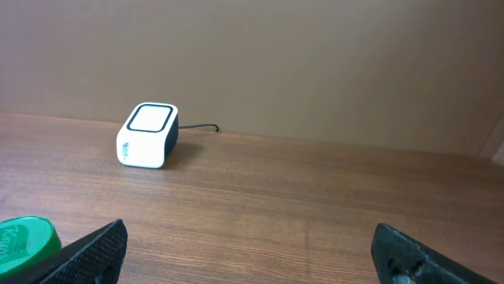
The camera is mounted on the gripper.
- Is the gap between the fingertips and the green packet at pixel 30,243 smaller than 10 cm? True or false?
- False
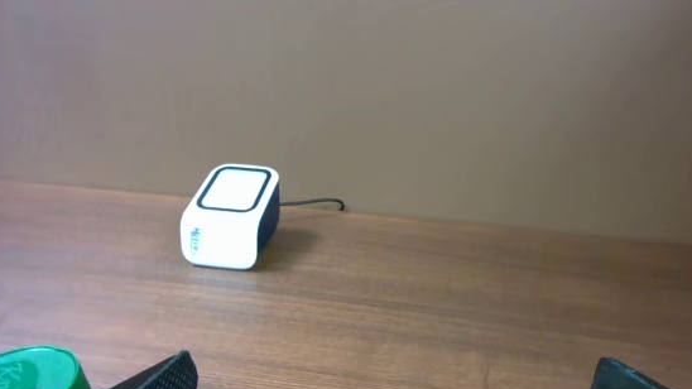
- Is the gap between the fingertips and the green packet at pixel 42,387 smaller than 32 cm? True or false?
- True
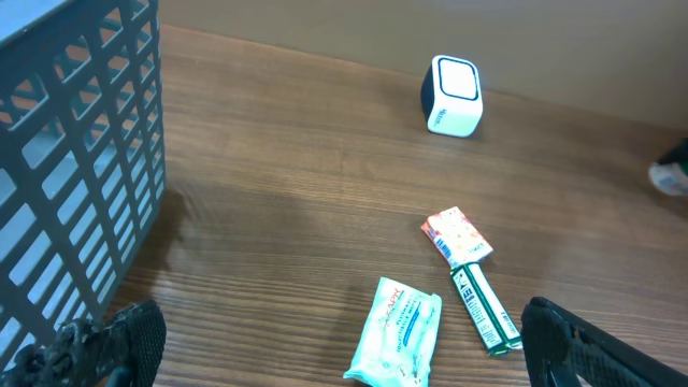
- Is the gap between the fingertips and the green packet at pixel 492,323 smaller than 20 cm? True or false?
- False
